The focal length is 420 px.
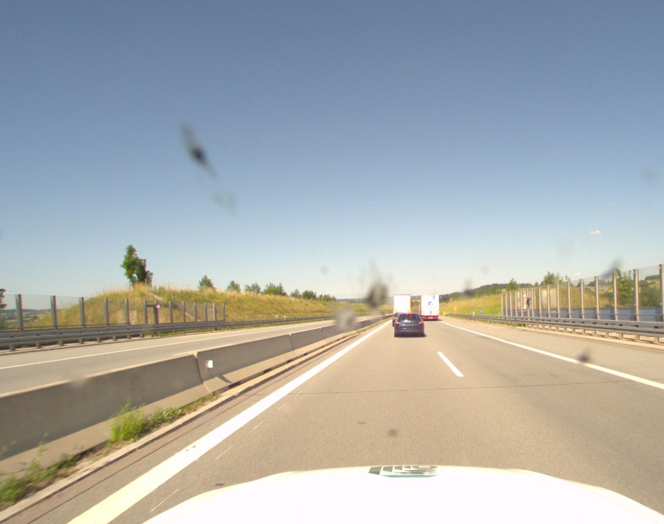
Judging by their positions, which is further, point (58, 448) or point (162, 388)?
point (162, 388)

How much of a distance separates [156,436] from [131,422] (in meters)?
0.33

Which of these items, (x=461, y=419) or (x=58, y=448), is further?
(x=461, y=419)

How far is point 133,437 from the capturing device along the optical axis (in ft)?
17.1

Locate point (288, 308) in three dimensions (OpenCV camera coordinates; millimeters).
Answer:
(-7311, 8458, 77113)

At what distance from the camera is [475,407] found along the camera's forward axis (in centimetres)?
601

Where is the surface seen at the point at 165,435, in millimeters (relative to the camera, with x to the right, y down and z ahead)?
(-2044, 2172, 5460)

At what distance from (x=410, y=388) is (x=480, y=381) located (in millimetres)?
1693

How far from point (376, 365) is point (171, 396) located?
631cm

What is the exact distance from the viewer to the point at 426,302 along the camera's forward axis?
194 ft

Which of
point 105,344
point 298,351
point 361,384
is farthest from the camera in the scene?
point 105,344

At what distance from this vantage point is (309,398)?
23.8 feet

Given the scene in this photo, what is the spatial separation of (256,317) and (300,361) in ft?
155

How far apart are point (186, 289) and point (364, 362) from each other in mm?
43938

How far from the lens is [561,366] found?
9.76 meters

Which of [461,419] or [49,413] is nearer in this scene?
[49,413]

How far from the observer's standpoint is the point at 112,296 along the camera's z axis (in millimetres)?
39500

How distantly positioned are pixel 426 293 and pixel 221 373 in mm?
53512

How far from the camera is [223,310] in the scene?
4595cm

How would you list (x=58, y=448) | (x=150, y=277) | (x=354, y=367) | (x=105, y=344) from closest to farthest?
1. (x=58, y=448)
2. (x=354, y=367)
3. (x=105, y=344)
4. (x=150, y=277)

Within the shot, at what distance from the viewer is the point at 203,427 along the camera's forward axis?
5704 millimetres

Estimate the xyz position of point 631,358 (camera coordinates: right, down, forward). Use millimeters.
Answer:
(8845, 2756, 10893)

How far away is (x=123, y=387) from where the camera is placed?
568 centimetres
